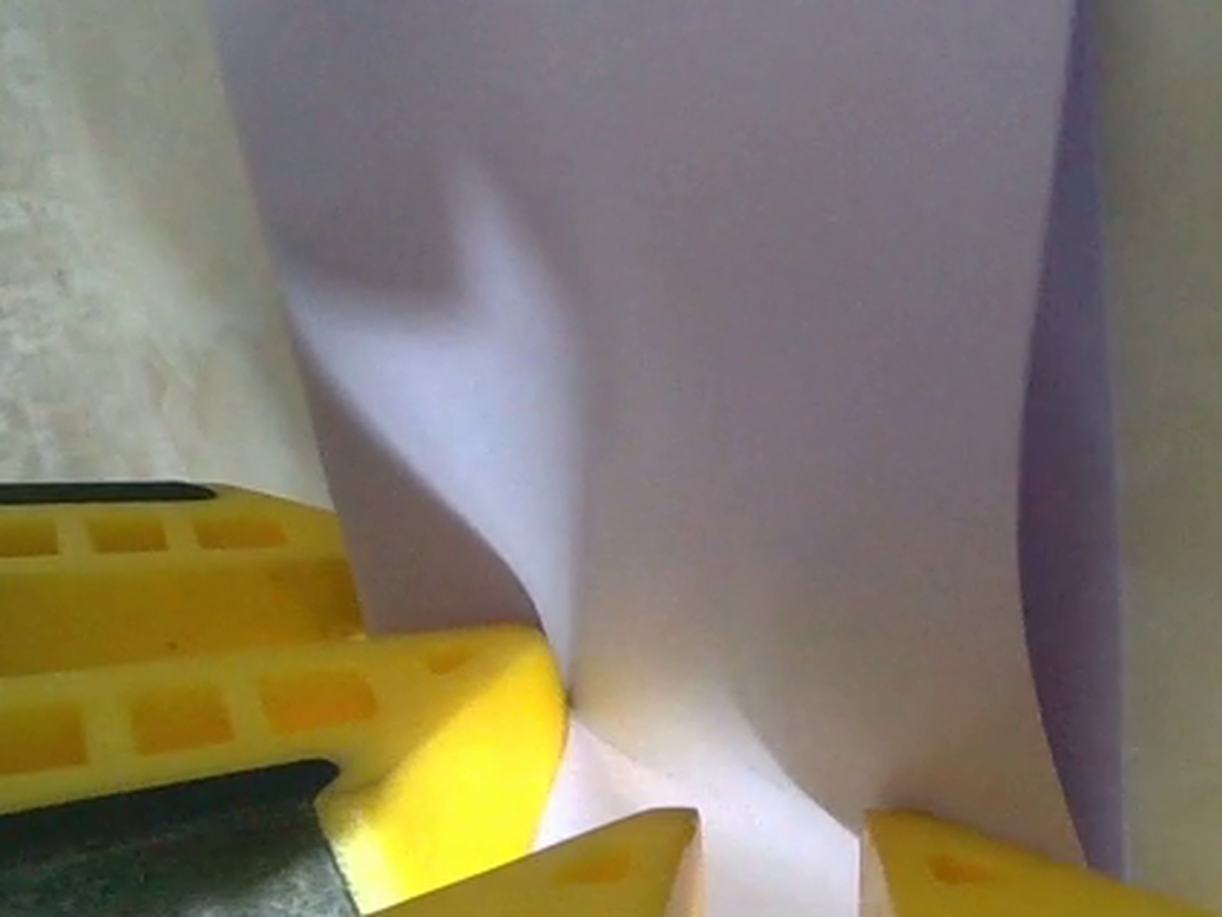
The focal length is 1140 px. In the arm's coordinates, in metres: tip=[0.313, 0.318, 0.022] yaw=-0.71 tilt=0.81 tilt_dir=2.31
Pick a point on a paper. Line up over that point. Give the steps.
Paper: pixel (645, 58)
Going straight down, the gripper lands at: (867, 807)
Gap right in the picture: about -0.026 m
Gap up in the picture: about 0.062 m
Picture right, in the arm's axes = (cos(yaw), sin(yaw)) = (cos(-0.71), sin(-0.71)) = (0.758, -0.652)
Picture up, in the arm's axes = (-sin(yaw), cos(yaw)) = (0.652, 0.758)
Move = gap right * picture right + gap up * picture up = -0.026 * (0.758, -0.652) + 0.062 * (0.652, 0.758) = (0.021, 0.064) m
New position = tip + move = (0.313, 0.318) + (0.021, 0.064) = (0.334, 0.382) m
Length of the move = sqrt(0.021^2 + 0.064^2) = 0.067 m
Lined up before the move (within 0.02 m)? 0.067 >= 0.02, so no
